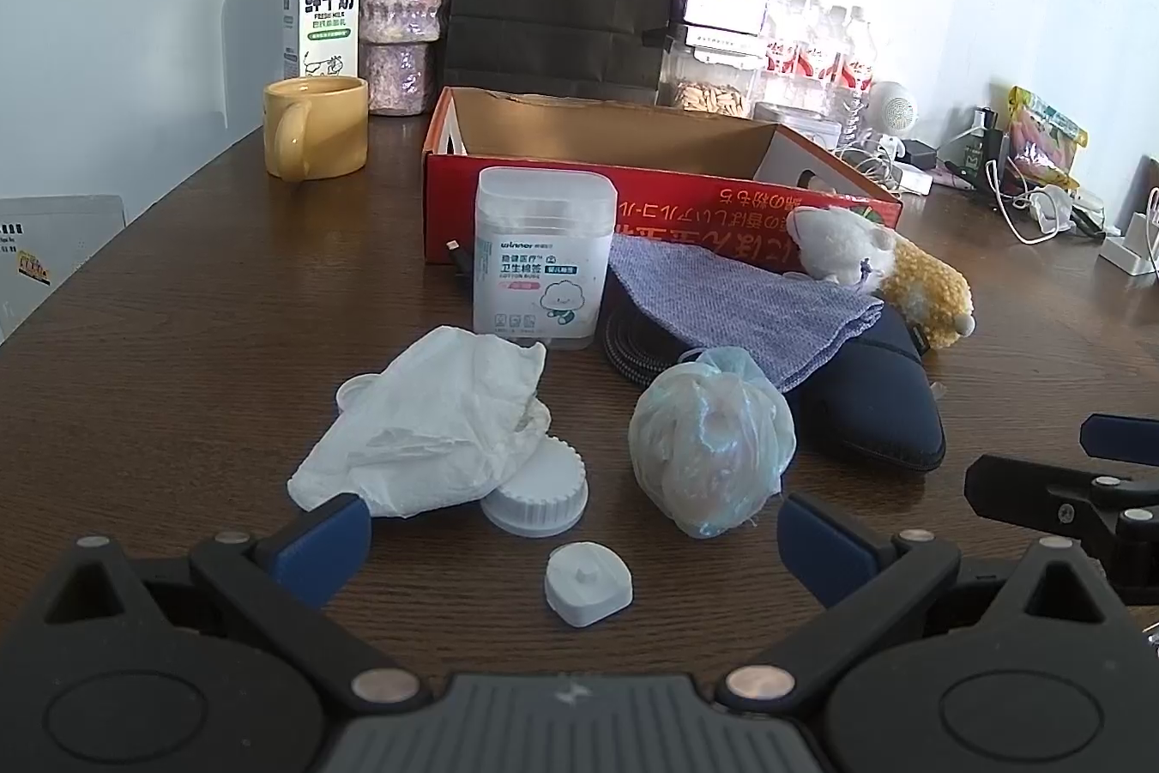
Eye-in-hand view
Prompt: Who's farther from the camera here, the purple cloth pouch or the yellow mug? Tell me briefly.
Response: The yellow mug, it's more distant.

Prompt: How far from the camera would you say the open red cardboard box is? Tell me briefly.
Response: It's roughly 15.1 inches from the lens.

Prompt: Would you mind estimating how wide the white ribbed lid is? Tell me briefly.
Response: 1.5 inches

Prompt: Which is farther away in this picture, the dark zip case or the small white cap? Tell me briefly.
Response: The dark zip case is further away.

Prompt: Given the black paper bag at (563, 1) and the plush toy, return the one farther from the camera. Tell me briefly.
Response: the black paper bag

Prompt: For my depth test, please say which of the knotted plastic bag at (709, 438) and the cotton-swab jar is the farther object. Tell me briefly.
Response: Looks like the cotton-swab jar.

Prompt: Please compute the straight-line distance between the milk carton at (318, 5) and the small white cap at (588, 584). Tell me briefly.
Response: Just about 25.7 inches.

